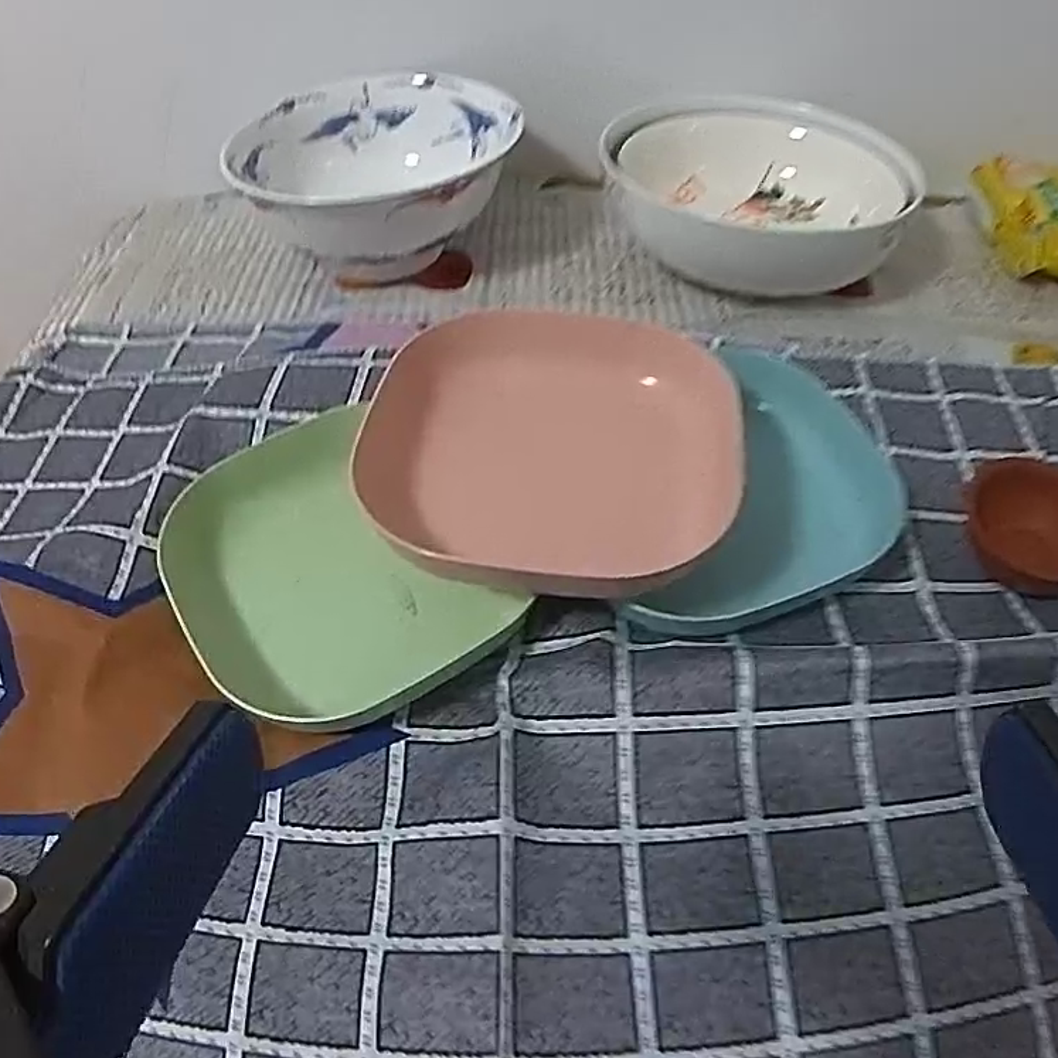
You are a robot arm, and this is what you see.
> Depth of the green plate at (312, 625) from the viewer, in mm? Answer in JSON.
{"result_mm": 321}
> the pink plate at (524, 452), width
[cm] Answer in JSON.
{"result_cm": 14.6}
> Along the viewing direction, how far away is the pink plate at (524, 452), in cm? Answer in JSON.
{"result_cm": 35.1}
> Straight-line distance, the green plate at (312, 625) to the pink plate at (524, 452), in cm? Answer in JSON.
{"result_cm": 11.0}
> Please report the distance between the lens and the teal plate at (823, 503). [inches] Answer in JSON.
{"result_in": 14.8}
